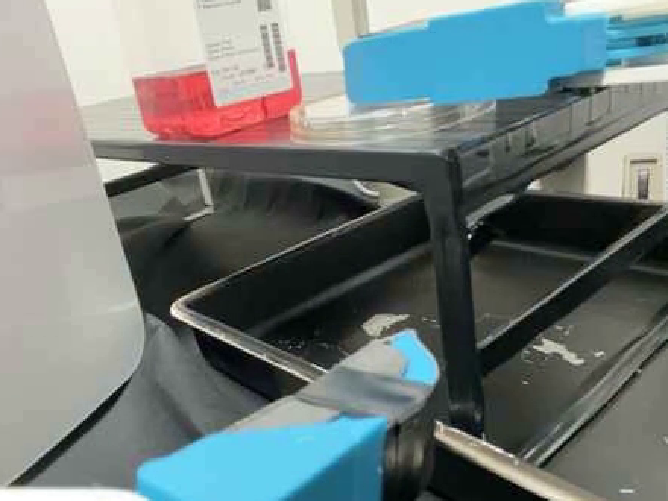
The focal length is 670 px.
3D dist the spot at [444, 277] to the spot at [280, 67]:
0.17 meters
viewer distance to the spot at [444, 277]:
0.24 meters
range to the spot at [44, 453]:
0.35 meters
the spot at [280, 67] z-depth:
0.36 meters
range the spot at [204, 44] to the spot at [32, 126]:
0.10 meters
